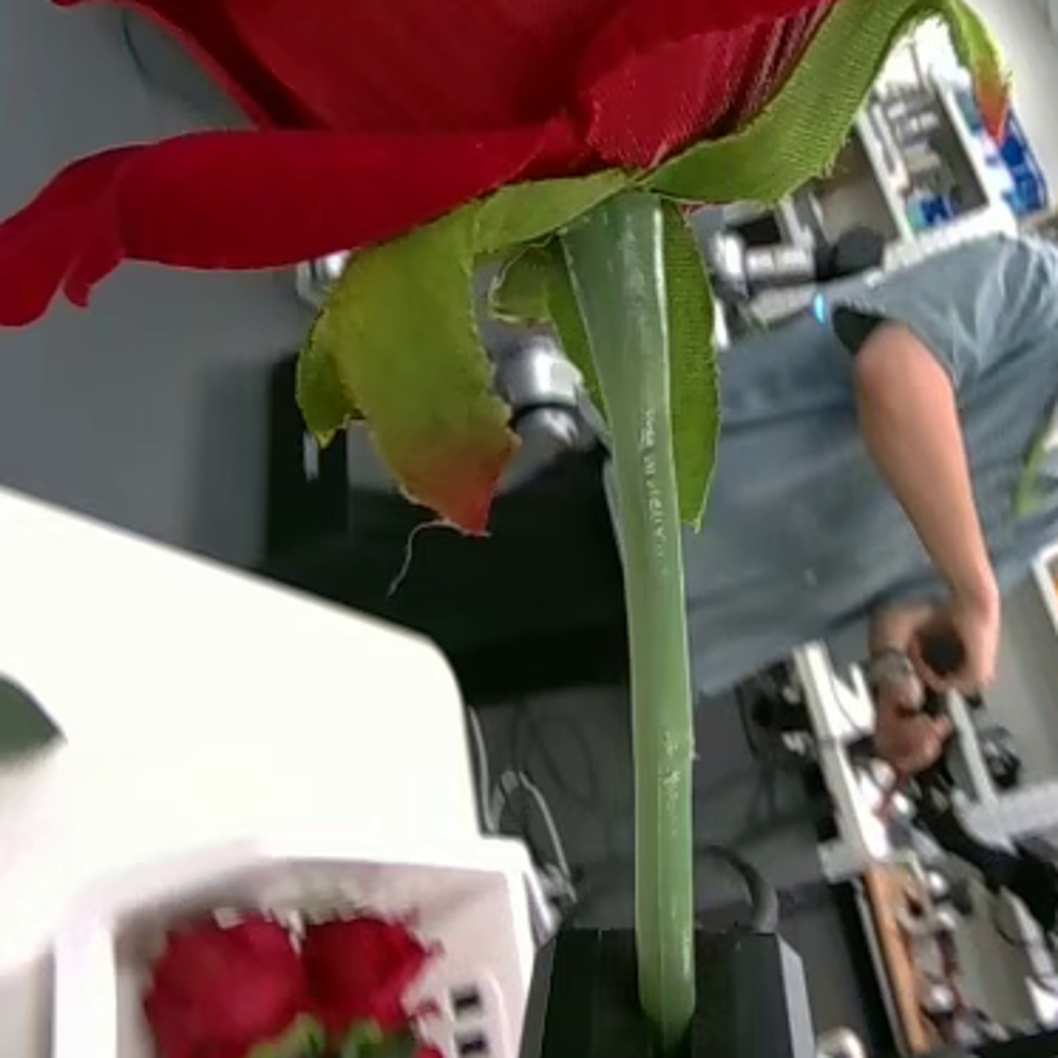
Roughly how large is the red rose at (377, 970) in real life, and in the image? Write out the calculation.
Real span ≈ 6.5 cm
Edges: (307, 985), (426, 960)
Span in the image = √((426 - 307)² + (985 - 960)²) = 122 px
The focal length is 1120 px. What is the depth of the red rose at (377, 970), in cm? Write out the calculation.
Depth = focal length × real span / span in the image = 1120 × 6.5 / 122 = 59.7 cm
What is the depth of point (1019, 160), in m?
6.441
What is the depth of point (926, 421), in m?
1.167
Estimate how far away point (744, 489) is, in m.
1.297
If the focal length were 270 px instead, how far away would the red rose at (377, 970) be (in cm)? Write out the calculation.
Depth = focal length × real span / span in the image = 270 × 6.5 / 122 = 14.4 cm
